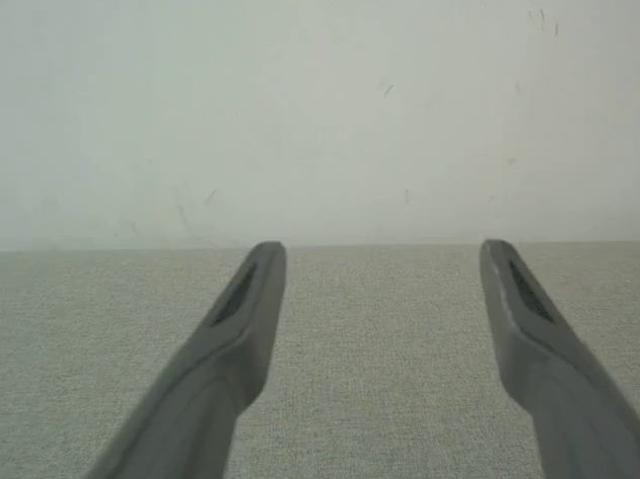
Q: From this vantage point, how far off is the point at (161,328)?
A) 8 cm B) 4 cm C) 18 cm D) 37 cm
A: D
Q: From this vantage point, how far off is the point at (195,299)?
A) 66 cm B) 40 cm
A: B
Q: From this vantage point, how far off is the point at (429,437)?
A) 41 cm B) 11 cm C) 27 cm D) 17 cm
A: C
Q: From this vantage point, how far off is the point at (420,260)?
A) 83 cm B) 44 cm
A: B
Q: From this vantage point, how far off is the point at (63,84)?
A) 55 cm B) 99 cm C) 178 cm D) 322 cm
A: A
Q: From this vantage point, how far off is the point at (37,176)?
A) 130 cm B) 279 cm C) 61 cm D) 600 cm
A: C
